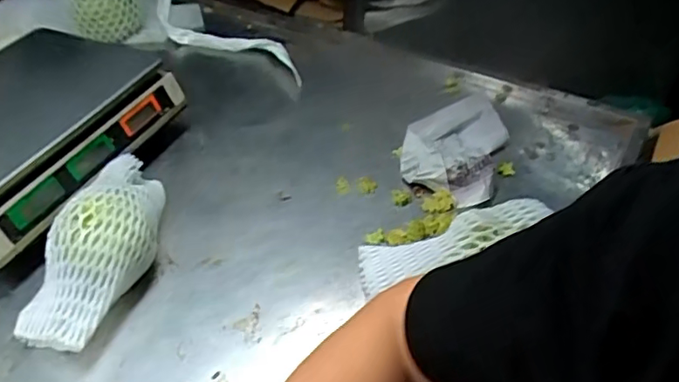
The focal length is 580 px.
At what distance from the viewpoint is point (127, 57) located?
88.7cm

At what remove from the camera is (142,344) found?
1.896 ft

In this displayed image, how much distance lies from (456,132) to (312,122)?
0.214 m

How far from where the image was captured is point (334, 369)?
1.177 feet

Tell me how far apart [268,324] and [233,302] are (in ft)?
0.163

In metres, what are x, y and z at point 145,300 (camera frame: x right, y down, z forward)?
(-0.205, 0.116, 0.613)

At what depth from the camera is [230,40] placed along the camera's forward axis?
3.286ft

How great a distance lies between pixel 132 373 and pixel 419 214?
361 mm

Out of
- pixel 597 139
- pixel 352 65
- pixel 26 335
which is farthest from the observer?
pixel 352 65

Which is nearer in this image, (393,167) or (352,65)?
(393,167)

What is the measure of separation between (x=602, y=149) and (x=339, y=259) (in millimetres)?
388

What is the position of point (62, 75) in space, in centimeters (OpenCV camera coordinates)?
(-37.5, -15.7, 78.7)

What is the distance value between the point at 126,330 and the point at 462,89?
0.568 metres

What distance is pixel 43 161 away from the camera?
62.4 centimetres

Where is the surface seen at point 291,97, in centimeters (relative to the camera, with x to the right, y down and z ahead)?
(-7.3, -14.4, 89.1)

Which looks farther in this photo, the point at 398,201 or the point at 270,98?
the point at 270,98

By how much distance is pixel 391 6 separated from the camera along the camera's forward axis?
3.996 ft

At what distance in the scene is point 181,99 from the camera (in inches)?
31.40

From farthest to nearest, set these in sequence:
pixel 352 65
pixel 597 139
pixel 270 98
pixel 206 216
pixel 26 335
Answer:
pixel 352 65 > pixel 270 98 > pixel 597 139 > pixel 206 216 > pixel 26 335

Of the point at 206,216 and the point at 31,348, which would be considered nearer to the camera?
the point at 31,348

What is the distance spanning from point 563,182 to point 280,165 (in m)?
0.362

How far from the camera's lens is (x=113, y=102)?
0.690 m

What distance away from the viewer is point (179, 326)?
0.594m
